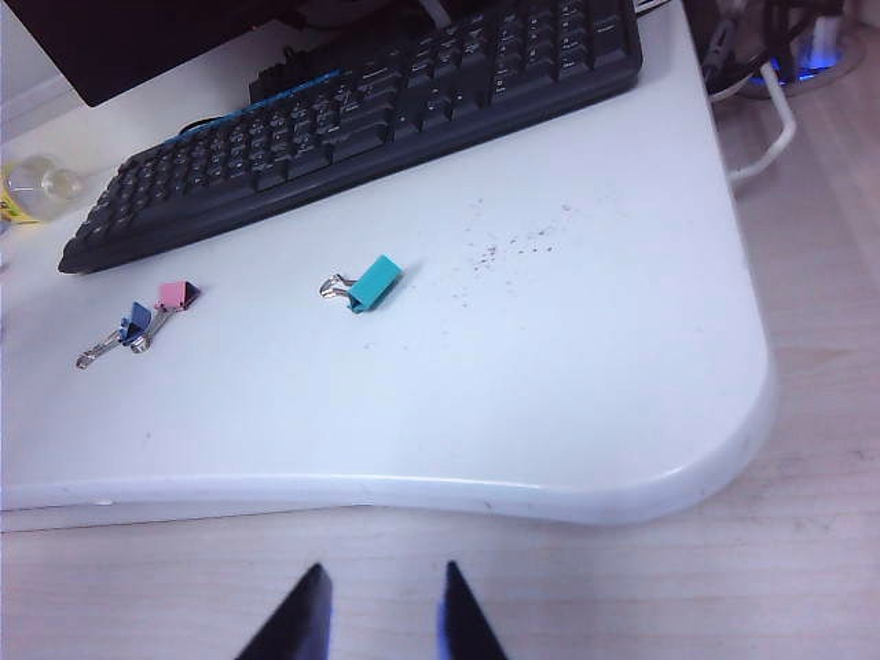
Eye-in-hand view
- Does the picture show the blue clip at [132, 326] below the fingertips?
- No.
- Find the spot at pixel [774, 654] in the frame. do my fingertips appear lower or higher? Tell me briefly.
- The fingertips are higher in the frame.
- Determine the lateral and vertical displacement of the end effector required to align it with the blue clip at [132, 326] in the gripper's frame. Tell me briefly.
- You'd move 7.1 inches to the left and 4.3 inches down.
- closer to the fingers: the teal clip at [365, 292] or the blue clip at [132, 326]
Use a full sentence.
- The hand is nearer to either the teal clip at [365, 292] or the blue clip at [132, 326], and that one is the teal clip.
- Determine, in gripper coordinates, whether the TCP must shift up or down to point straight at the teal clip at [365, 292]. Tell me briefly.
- The gripper should go down.
